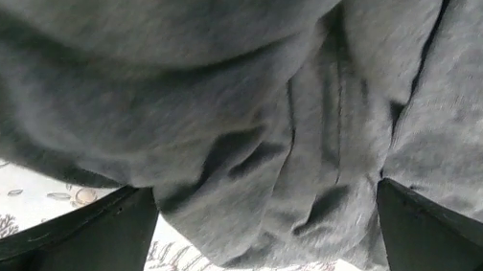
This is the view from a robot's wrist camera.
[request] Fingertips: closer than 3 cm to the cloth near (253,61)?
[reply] no
